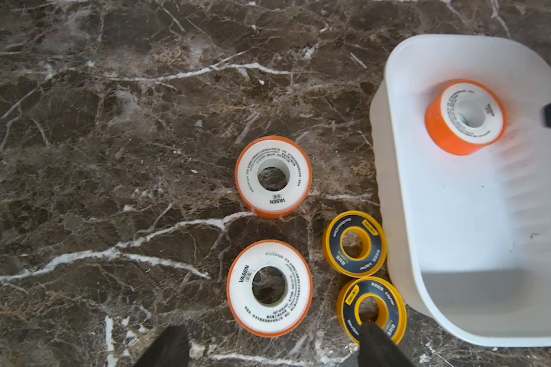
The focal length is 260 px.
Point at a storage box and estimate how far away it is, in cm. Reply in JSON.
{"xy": [398, 204], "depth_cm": 20.7}
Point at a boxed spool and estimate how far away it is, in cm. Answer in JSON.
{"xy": [465, 116], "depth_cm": 27.4}
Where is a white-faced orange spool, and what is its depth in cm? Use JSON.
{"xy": [269, 289], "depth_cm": 24.1}
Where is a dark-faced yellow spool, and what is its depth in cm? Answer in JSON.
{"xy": [373, 308], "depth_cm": 24.1}
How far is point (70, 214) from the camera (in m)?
0.248
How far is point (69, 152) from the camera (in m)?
0.263
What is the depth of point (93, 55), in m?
0.294
